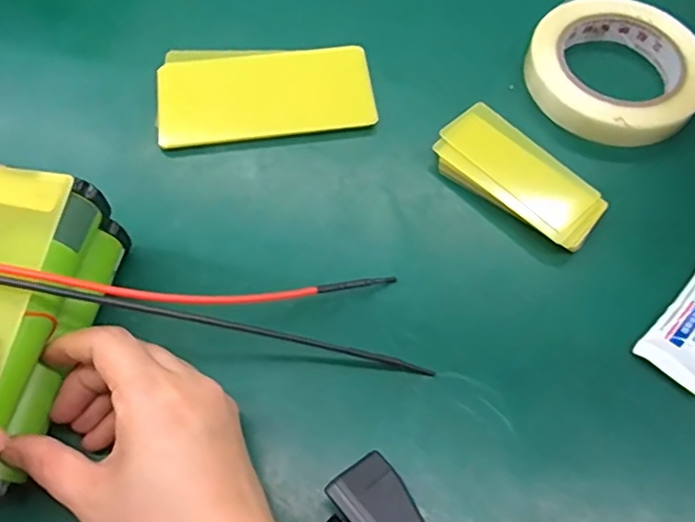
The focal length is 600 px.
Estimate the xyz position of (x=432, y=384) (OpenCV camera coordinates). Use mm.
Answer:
(45, 65, 313)

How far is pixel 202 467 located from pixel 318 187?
0.192 m

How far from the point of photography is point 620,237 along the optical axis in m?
0.355

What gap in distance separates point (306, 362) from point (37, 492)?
0.143 metres

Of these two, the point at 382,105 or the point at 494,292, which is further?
the point at 382,105

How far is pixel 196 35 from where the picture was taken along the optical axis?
1.389 ft

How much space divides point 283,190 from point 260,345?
10.2 centimetres

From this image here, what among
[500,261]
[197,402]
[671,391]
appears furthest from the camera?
[500,261]

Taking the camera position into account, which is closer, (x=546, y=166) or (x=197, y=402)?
(x=197, y=402)

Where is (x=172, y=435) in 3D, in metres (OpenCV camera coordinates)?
(-0.068, 0.068, 0.233)

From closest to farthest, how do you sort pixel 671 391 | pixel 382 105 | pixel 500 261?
pixel 671 391 < pixel 500 261 < pixel 382 105

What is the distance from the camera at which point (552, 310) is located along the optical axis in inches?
13.30

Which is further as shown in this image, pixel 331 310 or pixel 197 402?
pixel 331 310

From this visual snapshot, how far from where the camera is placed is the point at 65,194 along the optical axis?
0.278 m

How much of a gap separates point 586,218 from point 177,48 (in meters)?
0.295

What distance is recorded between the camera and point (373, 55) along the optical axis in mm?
421

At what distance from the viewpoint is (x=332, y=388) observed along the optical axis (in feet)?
1.022

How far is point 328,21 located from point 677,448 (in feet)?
1.143

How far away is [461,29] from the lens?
1.422 feet

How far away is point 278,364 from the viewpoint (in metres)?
0.316

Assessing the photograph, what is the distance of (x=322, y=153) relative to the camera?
0.384 meters

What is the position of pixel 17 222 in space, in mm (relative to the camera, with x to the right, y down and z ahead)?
(-151, -17, 273)

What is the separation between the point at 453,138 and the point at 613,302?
0.446 ft
